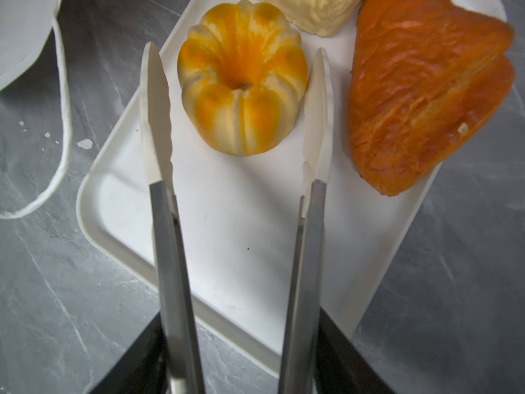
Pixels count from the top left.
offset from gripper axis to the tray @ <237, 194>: Right: 0.0 cm, then up: 0.7 cm
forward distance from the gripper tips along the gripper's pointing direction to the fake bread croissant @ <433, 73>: 7.7 cm
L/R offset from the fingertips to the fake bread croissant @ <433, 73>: Right: 11.1 cm
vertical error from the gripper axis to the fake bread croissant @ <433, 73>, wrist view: Up: 8.7 cm
